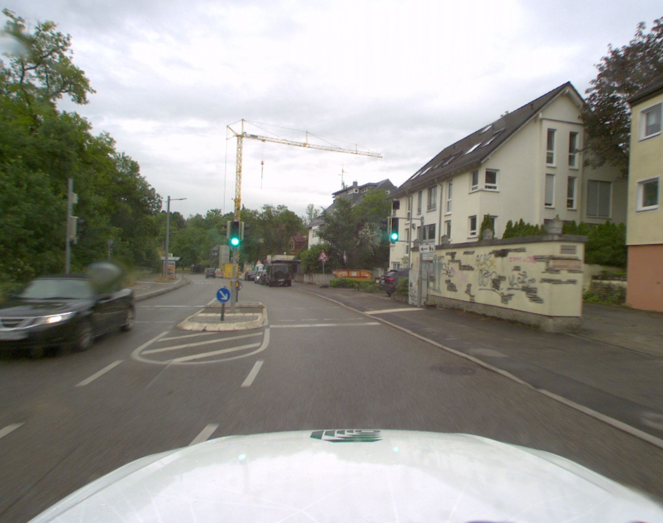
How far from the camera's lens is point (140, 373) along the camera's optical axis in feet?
21.0

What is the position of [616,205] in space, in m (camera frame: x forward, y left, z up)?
(27.47, -18.55, 3.58)

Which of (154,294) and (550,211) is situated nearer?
(154,294)

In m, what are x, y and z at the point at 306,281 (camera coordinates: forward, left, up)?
(45.56, 2.65, -2.13)

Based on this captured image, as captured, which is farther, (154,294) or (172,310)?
(154,294)

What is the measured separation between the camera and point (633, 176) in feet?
53.2

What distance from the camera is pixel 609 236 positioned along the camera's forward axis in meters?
19.8

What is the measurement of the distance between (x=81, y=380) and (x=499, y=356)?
6.40m

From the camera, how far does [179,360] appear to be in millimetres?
7329

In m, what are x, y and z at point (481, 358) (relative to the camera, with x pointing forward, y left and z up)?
(6.99, -2.47, -1.59)

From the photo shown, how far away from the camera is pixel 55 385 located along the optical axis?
226 inches

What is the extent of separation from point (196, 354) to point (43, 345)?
9.76 feet

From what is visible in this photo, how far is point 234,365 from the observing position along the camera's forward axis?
6870 millimetres

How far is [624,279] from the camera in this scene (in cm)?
1793

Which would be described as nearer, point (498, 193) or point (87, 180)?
point (498, 193)

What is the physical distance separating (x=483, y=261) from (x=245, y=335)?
728 cm

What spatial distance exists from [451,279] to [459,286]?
2.31ft

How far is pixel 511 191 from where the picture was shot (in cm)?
2586

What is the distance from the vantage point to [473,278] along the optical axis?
43.4 feet

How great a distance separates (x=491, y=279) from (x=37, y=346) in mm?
10903

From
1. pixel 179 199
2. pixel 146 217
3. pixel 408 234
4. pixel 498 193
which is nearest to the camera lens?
pixel 498 193

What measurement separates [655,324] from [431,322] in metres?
5.88

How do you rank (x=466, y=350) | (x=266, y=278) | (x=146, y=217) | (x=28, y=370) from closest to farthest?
1. (x=28, y=370)
2. (x=466, y=350)
3. (x=266, y=278)
4. (x=146, y=217)
